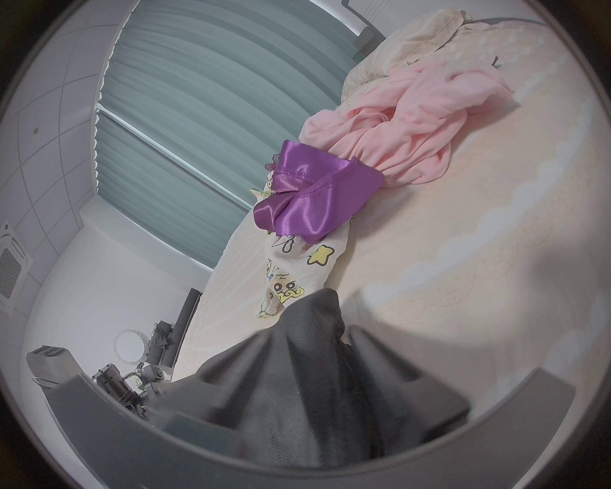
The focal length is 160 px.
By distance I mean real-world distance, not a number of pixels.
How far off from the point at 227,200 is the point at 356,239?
1827 mm

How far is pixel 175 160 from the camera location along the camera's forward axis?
4.275ft

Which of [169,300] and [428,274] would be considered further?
[169,300]

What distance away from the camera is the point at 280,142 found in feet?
4.067

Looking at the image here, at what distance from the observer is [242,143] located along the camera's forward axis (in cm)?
125.3

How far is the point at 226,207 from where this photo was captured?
1727 millimetres

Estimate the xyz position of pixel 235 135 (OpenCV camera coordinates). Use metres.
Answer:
(-0.594, -0.942, 1.197)

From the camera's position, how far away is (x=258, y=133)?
1197 mm

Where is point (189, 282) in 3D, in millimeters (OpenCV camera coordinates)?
(-1793, 585, 2211)

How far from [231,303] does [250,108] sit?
4.661 feet

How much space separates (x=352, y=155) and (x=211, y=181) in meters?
1.784

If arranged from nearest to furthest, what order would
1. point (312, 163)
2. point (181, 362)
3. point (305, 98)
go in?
point (312, 163) < point (181, 362) < point (305, 98)

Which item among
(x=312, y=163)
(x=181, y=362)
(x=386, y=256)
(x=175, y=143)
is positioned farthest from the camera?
(x=175, y=143)

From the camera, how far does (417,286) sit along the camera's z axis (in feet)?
0.280

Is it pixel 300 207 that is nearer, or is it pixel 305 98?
pixel 300 207

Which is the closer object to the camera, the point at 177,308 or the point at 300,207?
the point at 300,207

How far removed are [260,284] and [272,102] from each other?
139.5 centimetres

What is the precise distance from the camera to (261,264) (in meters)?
0.338

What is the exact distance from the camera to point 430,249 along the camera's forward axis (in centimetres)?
8.9

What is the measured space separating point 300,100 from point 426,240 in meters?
1.435

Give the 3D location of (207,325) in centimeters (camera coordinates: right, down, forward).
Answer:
(-35.7, 29.5, 51.1)

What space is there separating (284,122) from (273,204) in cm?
137.2

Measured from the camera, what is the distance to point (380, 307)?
0.098m
